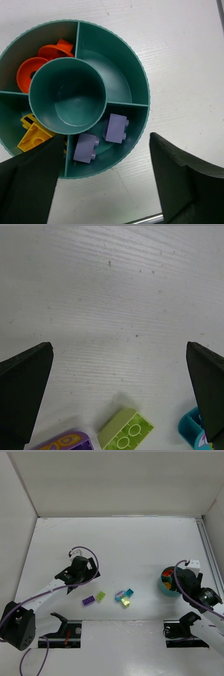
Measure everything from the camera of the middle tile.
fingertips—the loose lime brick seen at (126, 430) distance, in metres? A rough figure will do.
0.11
